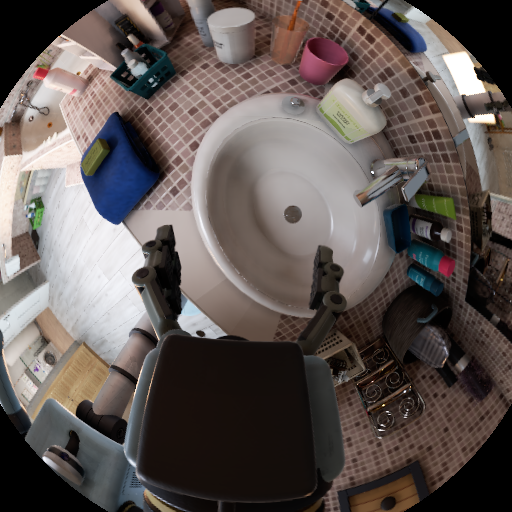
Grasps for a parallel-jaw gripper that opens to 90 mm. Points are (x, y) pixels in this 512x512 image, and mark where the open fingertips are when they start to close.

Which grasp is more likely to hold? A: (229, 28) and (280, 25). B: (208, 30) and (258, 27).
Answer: B

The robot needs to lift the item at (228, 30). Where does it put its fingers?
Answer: [[207, 31], [258, 25]]

